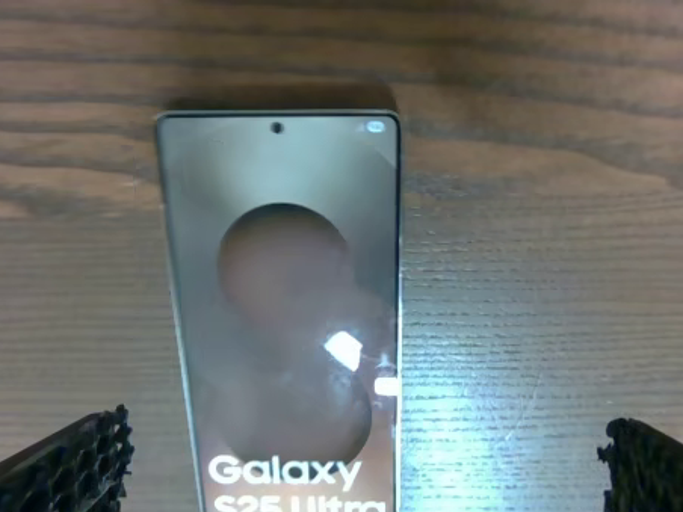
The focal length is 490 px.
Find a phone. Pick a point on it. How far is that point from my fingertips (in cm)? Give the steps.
Where the fingertips would meet: pixel (373, 446), depth ~ 9.5 cm
Phone: pixel (281, 178), depth ~ 15.4 cm
Forward = object depth - fingertip depth = 15.4 - 9.5 = 5.9 cm
Right of the fingertips ~ -2.9 cm
Down from the fingertips ~ -6.3 cm
Total distance = sqrt(forward**2 + right**2 + down**2) = sqrt(5.9**2 + (-2.9)**2 + (-6.3)**2) = 9.1 cm
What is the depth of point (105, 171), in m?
0.162
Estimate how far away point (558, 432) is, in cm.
19.5
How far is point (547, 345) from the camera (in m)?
0.184
